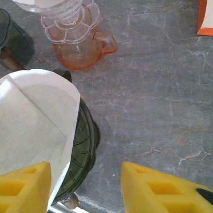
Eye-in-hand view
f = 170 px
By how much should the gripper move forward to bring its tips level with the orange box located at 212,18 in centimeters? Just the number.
24.9
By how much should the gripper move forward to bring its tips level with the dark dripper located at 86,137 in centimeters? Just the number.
4.4
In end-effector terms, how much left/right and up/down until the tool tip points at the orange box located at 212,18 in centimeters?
right 20.9; up 7.8
